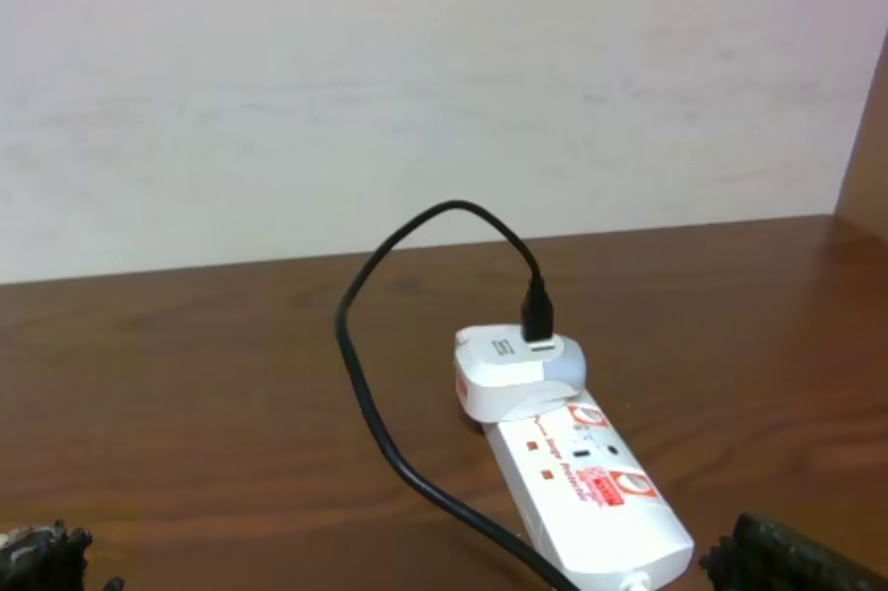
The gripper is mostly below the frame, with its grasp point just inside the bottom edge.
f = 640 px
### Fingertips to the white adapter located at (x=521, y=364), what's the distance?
About 257 mm straight-line.

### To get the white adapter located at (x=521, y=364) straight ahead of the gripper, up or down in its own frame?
It's down.

